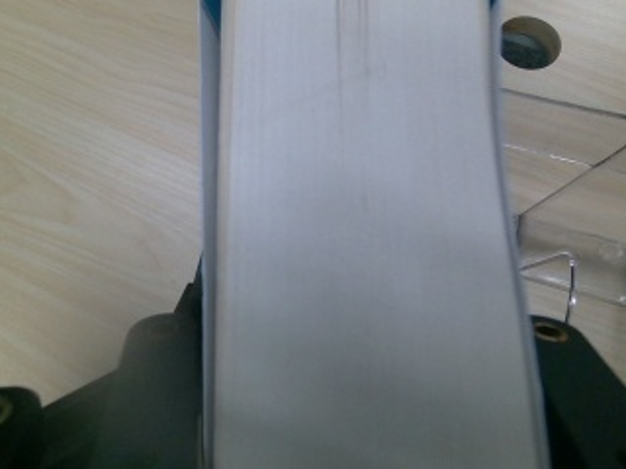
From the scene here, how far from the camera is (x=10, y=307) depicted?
0.287 meters

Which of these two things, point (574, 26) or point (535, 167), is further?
point (574, 26)

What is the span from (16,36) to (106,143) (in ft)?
0.458

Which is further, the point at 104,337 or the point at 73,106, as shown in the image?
the point at 73,106

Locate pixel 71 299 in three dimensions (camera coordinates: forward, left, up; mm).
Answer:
(288, 169, -46)

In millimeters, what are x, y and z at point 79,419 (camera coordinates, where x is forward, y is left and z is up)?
(63, 36, -28)

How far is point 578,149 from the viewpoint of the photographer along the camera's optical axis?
1.035 feet

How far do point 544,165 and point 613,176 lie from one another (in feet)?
0.155

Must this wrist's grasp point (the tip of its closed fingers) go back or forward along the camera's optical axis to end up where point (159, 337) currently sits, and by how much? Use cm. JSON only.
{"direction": "back", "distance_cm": 3.4}

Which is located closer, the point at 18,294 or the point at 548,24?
the point at 18,294

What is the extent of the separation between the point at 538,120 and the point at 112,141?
322 millimetres

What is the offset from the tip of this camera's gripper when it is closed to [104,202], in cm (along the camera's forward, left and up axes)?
(19.4, 15.8, 3.0)

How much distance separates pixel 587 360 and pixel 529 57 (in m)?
0.335

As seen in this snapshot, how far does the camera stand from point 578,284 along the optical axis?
11.39 inches

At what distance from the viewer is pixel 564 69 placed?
33.7cm

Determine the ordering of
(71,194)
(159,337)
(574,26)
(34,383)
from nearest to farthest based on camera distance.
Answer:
(159,337) < (34,383) < (71,194) < (574,26)

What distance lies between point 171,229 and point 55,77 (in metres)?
0.170

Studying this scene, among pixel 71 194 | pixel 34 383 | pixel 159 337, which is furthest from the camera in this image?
pixel 71 194

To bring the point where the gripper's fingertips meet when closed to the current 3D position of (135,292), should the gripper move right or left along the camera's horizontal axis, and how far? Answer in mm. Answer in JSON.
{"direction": "left", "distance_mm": 126}

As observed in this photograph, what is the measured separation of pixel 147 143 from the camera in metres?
0.319

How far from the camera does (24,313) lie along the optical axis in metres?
0.286

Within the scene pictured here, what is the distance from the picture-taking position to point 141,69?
0.337m

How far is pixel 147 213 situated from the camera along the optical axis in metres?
0.304

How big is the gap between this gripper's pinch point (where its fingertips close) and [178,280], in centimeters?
20.4

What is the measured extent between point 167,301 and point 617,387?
0.265 meters

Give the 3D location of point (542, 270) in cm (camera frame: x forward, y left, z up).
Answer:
(29.2, -15.3, -2.4)

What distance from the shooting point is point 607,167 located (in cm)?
31.2
